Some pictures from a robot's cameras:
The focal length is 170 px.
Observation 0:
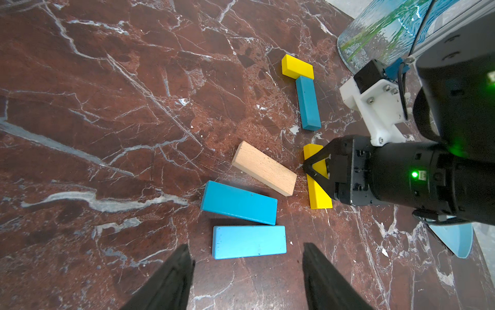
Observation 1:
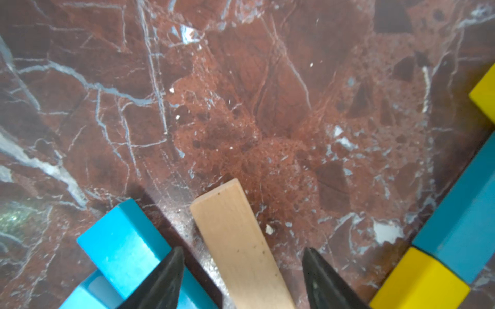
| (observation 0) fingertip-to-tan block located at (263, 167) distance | 13.4 centimetres |
